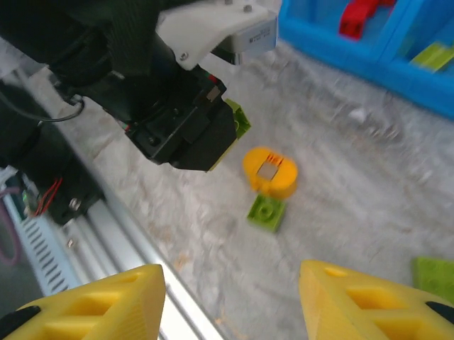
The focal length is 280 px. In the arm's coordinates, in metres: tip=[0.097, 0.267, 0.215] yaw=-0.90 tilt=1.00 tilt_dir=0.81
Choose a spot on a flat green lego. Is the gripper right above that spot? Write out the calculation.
Flat green lego: at (433, 272)
Going straight down, the gripper lands at: (276, 314)
Error right in the picture ≈ 0.138 m
Error up in the picture ≈ 0.028 m
Picture right, in the arm's axes = (cos(yaw), sin(yaw)) = (cos(-0.90), sin(-0.90)) = (0.622, -0.783)
Picture up, in the arm's axes = (-sin(yaw), cos(yaw)) = (0.783, 0.622)
Move = error right × picture right + error up × picture up = 0.138 × (0.622, -0.783) + 0.028 × (0.783, 0.622) = (0.108, -0.091) m
Target = tip + move = (0.097, 0.267) + (0.108, -0.091) = (0.205, 0.176) m
Distance to move = √(0.108² + (-0.091)²) = 0.141 m
Lined up (within 0.02 m)? 0.141 ≥ 0.02, so no
